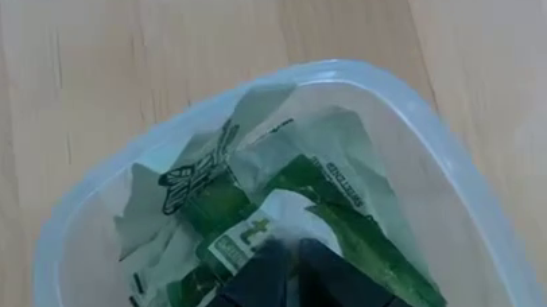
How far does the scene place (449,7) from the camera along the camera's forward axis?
0.158 metres

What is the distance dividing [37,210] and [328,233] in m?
0.088

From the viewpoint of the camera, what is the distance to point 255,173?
0.114 m

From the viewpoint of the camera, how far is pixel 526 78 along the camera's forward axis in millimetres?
155

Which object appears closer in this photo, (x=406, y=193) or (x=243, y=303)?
(x=243, y=303)

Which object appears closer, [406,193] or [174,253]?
[174,253]

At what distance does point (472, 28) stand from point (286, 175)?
3.59 inches

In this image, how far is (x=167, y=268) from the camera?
10.8 centimetres

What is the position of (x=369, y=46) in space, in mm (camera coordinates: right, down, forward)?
(32, -36, 152)

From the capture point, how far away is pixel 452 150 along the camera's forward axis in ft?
0.479

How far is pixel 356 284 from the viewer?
0.079 meters

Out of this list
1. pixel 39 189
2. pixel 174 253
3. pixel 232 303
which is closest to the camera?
pixel 232 303

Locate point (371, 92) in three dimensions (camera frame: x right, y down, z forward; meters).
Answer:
(0.032, -0.020, 0.148)

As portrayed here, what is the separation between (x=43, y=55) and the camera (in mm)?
140

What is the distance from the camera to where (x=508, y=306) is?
13.6 cm

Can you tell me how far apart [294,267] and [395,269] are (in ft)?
0.091

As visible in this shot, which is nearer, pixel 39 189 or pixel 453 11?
pixel 39 189

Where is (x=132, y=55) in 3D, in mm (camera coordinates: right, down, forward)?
(-47, -32, 143)

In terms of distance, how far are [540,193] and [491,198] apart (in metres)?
0.017

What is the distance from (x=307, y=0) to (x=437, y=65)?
4.9cm

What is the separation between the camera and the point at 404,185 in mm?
142

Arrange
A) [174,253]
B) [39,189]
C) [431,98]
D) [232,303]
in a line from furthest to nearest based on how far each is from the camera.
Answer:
[431,98], [39,189], [174,253], [232,303]

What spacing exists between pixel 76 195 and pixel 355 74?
3.86 inches
